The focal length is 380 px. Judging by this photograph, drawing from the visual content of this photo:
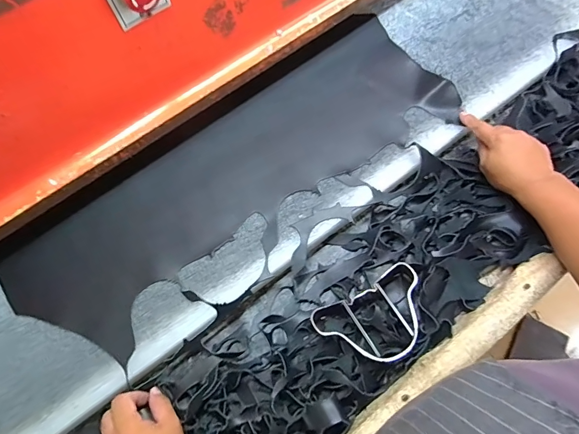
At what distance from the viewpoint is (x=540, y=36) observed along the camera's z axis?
62.1 centimetres

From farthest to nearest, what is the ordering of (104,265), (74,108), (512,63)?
1. (512,63)
2. (104,265)
3. (74,108)

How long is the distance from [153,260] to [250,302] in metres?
0.142

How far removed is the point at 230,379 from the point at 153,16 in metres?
0.434

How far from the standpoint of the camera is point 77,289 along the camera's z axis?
1.653 feet

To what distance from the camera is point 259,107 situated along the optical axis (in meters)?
0.592

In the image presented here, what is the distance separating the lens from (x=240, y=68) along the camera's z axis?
54.0cm

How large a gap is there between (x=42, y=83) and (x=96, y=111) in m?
0.074

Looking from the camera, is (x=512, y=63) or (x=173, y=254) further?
(x=512, y=63)

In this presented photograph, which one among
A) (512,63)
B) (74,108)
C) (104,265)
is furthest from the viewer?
(512,63)

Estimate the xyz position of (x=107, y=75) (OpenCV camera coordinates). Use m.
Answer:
(-0.214, -0.166, 0.444)

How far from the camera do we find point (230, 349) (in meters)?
0.489

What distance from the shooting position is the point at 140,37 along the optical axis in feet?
1.412

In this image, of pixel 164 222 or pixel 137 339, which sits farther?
pixel 164 222

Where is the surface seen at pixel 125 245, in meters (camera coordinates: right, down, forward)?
(-0.226, 0.040, 0.523)

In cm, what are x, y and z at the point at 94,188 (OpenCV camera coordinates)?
(-27.1, -4.0, 52.5)

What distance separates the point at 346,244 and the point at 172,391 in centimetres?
29.4

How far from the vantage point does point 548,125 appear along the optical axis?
21.44 inches

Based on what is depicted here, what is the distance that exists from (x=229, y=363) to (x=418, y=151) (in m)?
0.386

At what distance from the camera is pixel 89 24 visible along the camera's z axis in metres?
0.385

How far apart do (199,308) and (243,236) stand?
0.110 metres

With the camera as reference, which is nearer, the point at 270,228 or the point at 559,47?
the point at 270,228

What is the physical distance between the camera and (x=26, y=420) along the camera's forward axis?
446 mm
